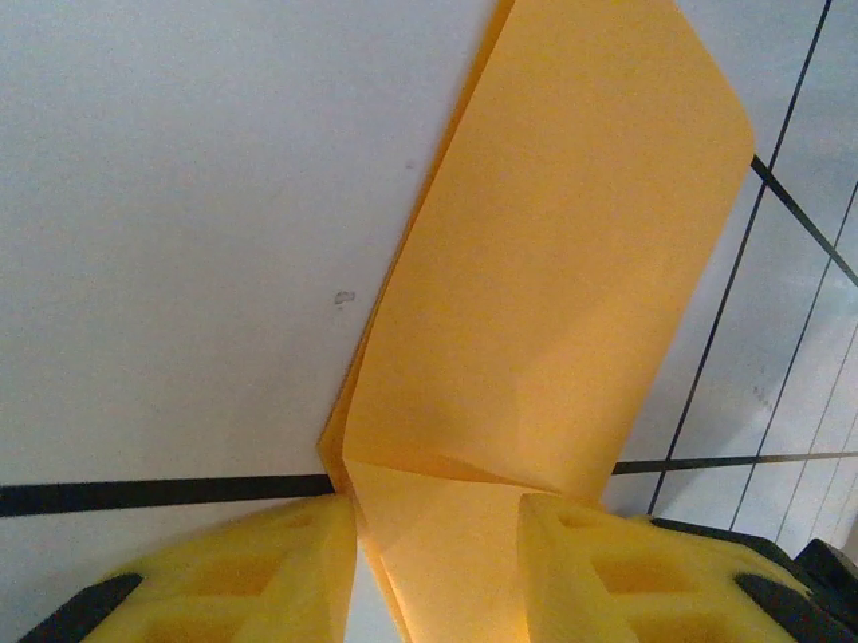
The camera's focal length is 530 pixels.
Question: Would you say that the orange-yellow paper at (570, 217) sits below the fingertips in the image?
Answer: no

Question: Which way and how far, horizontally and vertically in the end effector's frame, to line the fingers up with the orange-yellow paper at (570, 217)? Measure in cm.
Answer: right 2.8 cm / up 4.3 cm

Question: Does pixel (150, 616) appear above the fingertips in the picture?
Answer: no

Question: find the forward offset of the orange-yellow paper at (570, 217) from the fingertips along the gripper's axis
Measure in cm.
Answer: 4.0 cm

